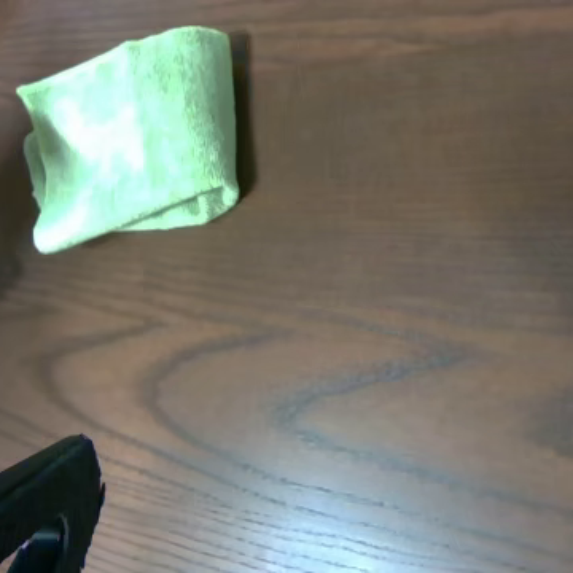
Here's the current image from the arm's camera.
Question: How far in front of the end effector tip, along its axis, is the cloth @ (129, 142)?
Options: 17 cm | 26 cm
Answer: 26 cm

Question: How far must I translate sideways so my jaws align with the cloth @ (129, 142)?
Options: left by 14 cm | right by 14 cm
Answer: left by 14 cm

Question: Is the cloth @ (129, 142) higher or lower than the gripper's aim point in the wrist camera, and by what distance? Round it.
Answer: up by 2 cm

